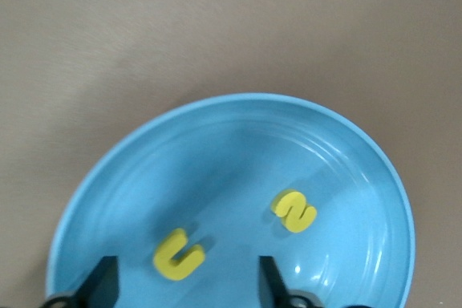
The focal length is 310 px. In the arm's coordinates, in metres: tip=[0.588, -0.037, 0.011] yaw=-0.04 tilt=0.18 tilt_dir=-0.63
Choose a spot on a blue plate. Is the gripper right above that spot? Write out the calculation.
Blue plate: pixel (204, 169)
Where the gripper would land: (187, 261)
Gap right in the image: about 0.012 m
Gap up in the image: about 0.051 m
Image right, in the arm's axes = (cos(yaw), sin(yaw)) = (cos(-0.04), sin(-0.04)) = (0.999, -0.040)
Image up, in the arm's axes = (-sin(yaw), cos(yaw)) = (0.040, 0.999)
Move = gap right * image right + gap up * image up = 0.012 * (0.999, -0.040) + 0.051 * (0.040, 0.999) = (0.014, 0.050) m
New position = tip + move = (0.588, -0.037) + (0.014, 0.050) = (0.602, 0.013) m
Length of the move = sqrt(0.014^2 + 0.050^2) = 0.052 m
Lined up (within 0.02 m)? 0.052 >= 0.02, so no
